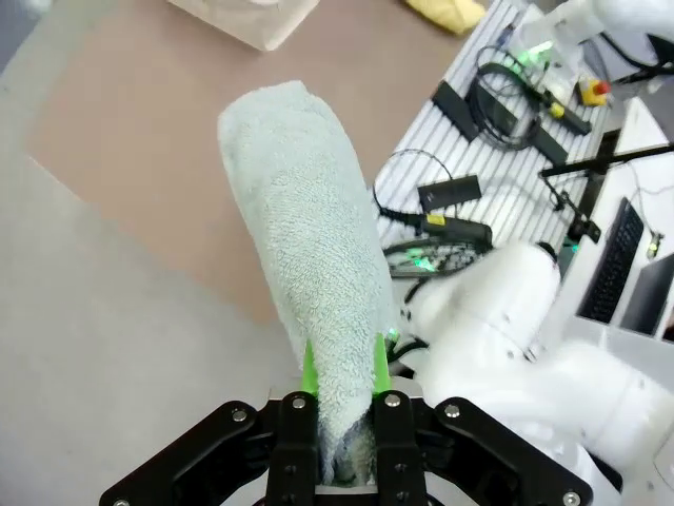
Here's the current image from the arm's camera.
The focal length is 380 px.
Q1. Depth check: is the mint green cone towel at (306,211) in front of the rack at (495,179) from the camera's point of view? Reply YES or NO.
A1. YES

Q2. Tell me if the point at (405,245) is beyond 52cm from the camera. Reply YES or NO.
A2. YES

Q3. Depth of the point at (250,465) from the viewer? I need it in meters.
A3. The camera is 0.104m from the point at (250,465).

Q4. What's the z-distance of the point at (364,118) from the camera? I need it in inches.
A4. About 24.7in.

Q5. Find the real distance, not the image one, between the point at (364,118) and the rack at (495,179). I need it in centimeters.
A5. About 39.8cm.

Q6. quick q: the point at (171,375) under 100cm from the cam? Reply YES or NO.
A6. NO

